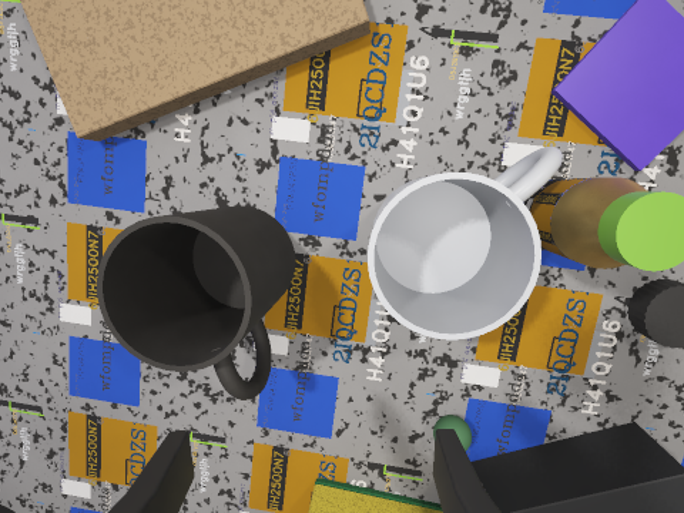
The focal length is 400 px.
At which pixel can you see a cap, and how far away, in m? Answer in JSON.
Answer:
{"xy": [671, 312], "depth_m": 0.244}

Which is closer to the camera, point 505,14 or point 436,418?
point 505,14

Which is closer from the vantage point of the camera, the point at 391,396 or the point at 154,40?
the point at 154,40

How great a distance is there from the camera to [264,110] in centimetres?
26.4

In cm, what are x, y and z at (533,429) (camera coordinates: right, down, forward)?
(13.6, 12.3, 28.4)

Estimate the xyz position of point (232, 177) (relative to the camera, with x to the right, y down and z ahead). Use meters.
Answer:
(-0.074, -0.054, 0.274)

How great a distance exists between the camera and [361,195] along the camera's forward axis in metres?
0.267

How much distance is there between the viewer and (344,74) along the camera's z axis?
0.837 feet

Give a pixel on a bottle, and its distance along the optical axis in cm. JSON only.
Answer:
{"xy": [614, 223], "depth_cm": 15.3}

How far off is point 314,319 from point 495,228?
13.6cm

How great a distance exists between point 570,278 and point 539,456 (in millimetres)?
124

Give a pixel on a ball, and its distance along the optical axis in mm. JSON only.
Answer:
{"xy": [456, 423], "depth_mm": 269}

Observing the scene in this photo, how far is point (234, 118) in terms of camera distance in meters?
0.267

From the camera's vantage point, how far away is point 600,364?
271 mm

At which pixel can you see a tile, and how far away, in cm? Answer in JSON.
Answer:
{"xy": [644, 81], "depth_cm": 23.4}

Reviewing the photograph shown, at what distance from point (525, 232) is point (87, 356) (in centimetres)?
31.9

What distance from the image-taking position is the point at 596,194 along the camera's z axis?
17.2 centimetres

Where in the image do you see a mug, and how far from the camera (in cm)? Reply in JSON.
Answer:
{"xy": [459, 248], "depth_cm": 26.3}

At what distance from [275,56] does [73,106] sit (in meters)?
0.134

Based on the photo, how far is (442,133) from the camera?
255 millimetres

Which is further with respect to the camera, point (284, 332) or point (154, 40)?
point (284, 332)

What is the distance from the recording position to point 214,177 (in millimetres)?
275
